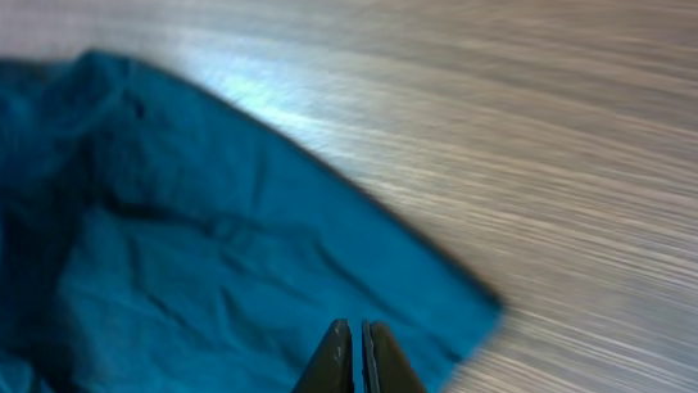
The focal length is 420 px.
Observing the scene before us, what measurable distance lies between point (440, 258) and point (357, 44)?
0.127 meters

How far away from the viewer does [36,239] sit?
0.311 metres

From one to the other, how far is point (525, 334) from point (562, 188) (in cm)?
7.4

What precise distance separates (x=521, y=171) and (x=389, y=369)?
0.160m

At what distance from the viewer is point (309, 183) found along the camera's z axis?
0.241 m

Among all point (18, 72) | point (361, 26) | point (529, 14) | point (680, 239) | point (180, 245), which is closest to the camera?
point (680, 239)

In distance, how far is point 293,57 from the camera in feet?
0.814

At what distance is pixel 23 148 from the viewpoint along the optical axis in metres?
0.324

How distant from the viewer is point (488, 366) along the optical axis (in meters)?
0.209

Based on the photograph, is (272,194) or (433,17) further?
(272,194)

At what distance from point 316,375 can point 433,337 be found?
0.533ft

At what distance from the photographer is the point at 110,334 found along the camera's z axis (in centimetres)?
28.5

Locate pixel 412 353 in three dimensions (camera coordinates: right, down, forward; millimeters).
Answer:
(34, 82, 219)

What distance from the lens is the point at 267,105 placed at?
0.255 m

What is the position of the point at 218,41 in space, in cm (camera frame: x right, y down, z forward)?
(-8.3, -9.9, 26.8)

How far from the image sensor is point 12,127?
0.331 m

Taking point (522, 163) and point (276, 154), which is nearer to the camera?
point (522, 163)
